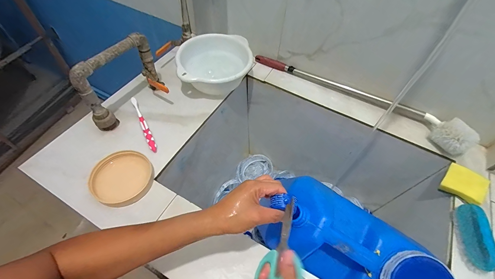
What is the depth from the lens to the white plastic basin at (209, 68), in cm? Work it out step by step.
Opposite edges: (175, 63), (253, 63)
Physical size across the line of sight ~ 21.7 cm
Apparent size = 253 - 175 = 78 px
Focal length ~ 240 px
Distance from the camera = focal length * physical size / apparent size = 240 * 21.7 / 78 = 66.8 cm
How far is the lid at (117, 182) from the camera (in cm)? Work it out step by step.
Opposite edges: (88, 178), (153, 178)
Physical size across the line of sight ~ 13.7 cm
Apparent size = 153 - 88 = 65 px
Distance from the camera = focal length * physical size / apparent size = 240 * 13.7 / 65 = 50.6 cm
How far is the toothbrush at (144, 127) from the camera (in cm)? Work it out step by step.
Opposite edges: (132, 97), (155, 152)
Physical size across the line of sight ~ 14.9 cm
Apparent size = sqrt((155 - 132)**2 + (152 - 97)**2) = 60 px
Distance from the camera = focal length * physical size / apparent size = 240 * 14.9 / 60 = 59.6 cm
